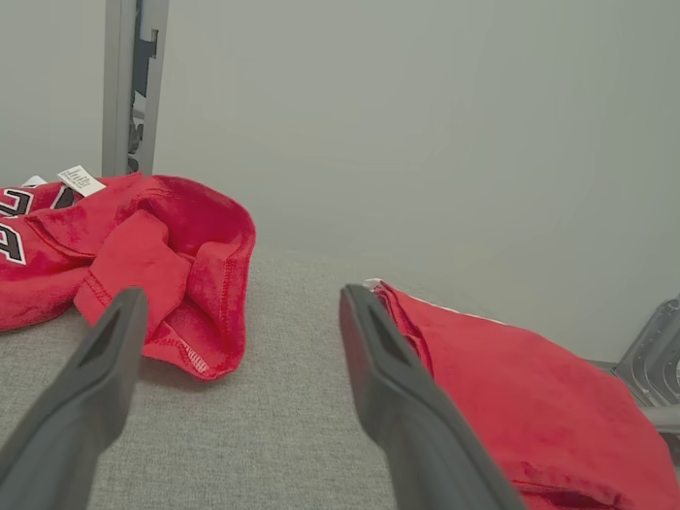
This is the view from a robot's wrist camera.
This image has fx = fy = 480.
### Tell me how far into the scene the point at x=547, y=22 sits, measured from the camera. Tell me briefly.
Roughly 689 millimetres from the viewpoint.

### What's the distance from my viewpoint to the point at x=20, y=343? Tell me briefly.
Depth: 226 millimetres.

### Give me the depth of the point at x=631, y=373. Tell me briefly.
Maybe 1062 millimetres.

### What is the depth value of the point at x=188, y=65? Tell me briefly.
602 millimetres.

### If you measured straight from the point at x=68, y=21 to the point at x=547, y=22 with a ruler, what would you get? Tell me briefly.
It comes to 614 millimetres.

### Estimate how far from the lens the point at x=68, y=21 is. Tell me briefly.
The point at x=68, y=21 sits about 530 millimetres away.

